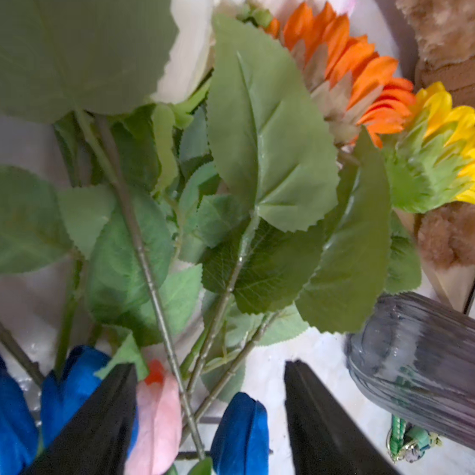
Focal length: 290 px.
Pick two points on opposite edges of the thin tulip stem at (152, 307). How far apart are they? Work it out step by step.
Actual size: about 14.7 cm
Edges: (96, 116), (189, 429)
Apparent size = sqrt((189 - 96)^2 + (429 - 116)^2) = 327 px
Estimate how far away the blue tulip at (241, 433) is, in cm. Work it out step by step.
Actual size: about 3.1 cm
Edges: (215, 433), (268, 433)
Apparent size = 268 - 215 = 53 px
Depth = focal length * actual size / apparent size = 290 * 3.1 / 53 = 17.0 cm
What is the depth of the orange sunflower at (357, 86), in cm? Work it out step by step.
Actual size: about 7.2 cm
Edges: (305, 3), (387, 133)
Apparent size = sqrt((387 - 305)^2 + (133 - 3)^2) = 154 px
Depth = focal length * actual size / apparent size = 290 * 7.2 / 154 = 13.6 cm
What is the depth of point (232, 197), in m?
0.166
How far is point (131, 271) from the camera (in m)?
0.122
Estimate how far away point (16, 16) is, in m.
0.076
